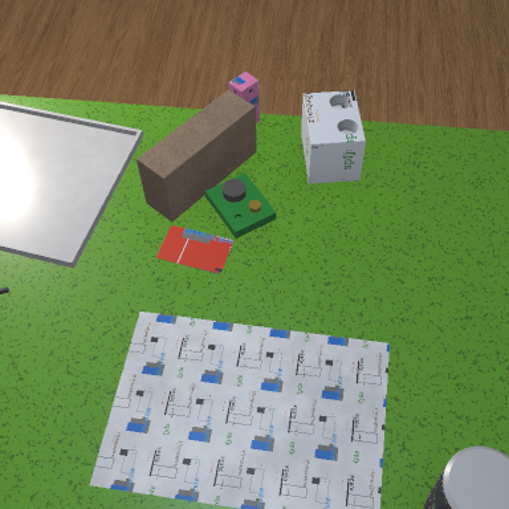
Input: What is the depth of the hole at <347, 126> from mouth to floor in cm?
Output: roughly 2.0 centimetres
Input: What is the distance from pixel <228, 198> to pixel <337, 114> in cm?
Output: roughly 18.0 centimetres
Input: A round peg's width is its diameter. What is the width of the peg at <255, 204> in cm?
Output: roughly 1.6 centimetres
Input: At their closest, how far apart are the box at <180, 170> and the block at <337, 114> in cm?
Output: roughly 6.6 centimetres
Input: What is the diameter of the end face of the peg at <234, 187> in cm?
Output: roughly 3.1 centimetres
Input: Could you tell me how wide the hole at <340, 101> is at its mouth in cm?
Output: roughly 2.9 centimetres
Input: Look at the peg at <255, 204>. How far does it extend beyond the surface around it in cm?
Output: roughly 0.8 centimetres
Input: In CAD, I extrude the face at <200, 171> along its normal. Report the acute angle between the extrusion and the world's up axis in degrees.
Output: roughly 90°
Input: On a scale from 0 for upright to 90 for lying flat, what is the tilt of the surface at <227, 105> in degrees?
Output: roughly 90°
